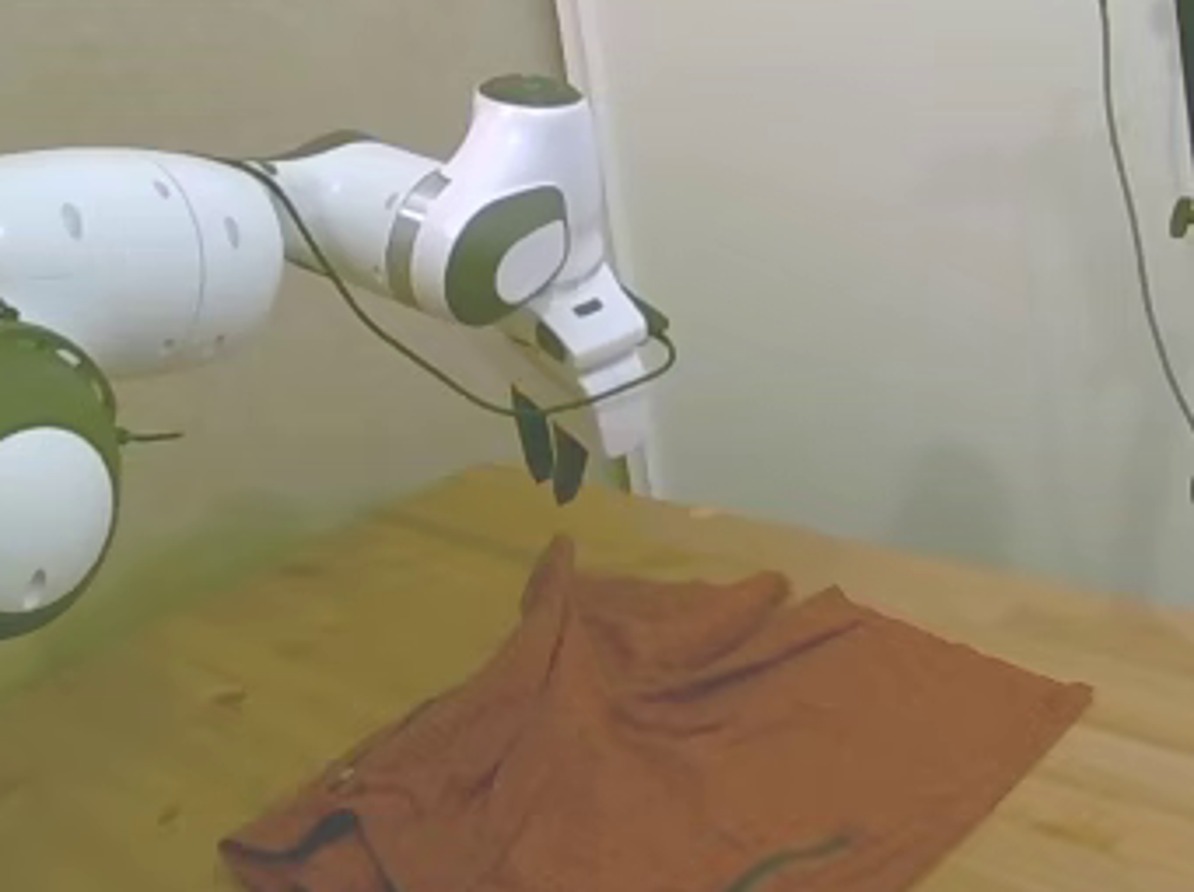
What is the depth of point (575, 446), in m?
1.046
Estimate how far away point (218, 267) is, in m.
0.630
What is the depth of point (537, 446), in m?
1.071
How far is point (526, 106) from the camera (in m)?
0.869
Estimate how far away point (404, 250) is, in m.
0.837
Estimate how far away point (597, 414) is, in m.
0.939
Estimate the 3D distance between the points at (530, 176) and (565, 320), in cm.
11.3
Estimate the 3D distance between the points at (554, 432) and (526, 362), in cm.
6.0
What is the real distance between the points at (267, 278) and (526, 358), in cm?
35.9
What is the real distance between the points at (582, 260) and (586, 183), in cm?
5.8
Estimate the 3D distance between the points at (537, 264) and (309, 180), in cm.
15.1
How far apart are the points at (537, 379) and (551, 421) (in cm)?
4.1
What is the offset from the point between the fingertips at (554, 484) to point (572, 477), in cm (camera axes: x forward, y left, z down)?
-2.1, -1.6, -0.8
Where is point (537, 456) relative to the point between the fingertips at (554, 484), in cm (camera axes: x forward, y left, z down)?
-1.5, 1.2, -2.4
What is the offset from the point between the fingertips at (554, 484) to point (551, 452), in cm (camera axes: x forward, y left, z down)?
-4.2, -0.1, -2.9
